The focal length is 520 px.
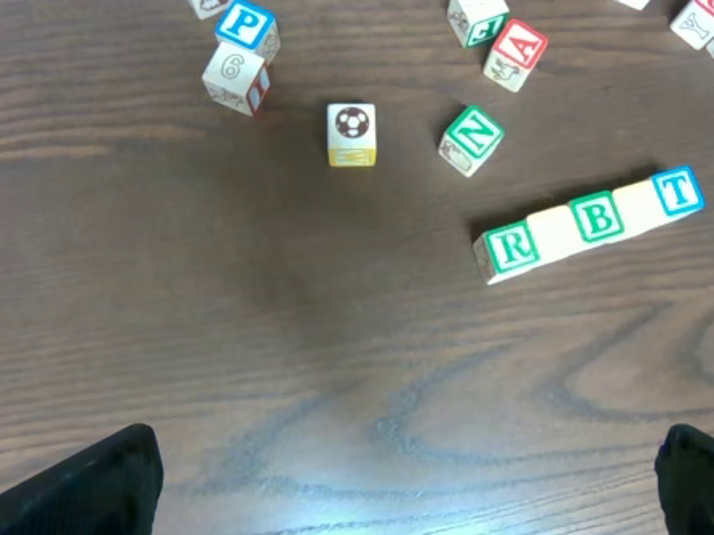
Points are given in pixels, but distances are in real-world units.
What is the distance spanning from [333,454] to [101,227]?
204mm

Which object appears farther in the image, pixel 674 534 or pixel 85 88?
pixel 85 88

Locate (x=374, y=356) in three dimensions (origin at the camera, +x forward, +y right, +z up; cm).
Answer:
(32.9, 1.2, -5.6)

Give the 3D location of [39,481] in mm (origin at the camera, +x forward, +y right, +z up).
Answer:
(77, -45, -30)

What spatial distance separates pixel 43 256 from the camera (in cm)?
34.1

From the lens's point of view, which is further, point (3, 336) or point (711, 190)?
point (711, 190)

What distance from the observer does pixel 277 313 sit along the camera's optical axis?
334mm

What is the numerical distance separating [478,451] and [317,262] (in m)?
0.157

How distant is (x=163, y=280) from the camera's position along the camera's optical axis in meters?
0.338

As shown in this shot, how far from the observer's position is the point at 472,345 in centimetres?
33.0

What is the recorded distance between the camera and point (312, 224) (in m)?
0.345

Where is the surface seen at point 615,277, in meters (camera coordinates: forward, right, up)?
(0.340, 0.177, -0.006)

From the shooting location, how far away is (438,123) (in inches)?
14.20

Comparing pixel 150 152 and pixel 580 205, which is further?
pixel 150 152

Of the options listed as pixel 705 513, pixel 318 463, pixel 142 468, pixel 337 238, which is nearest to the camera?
pixel 705 513

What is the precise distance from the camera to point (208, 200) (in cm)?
34.8

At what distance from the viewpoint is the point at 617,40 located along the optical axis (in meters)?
0.376

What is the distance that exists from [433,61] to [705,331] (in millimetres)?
268

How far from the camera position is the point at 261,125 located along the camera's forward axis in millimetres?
359

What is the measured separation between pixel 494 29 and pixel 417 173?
119 mm

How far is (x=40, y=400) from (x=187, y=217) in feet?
0.451

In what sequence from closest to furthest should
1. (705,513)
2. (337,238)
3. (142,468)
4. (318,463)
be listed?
(705,513) < (142,468) < (318,463) < (337,238)

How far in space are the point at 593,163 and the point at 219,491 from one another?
1.070ft
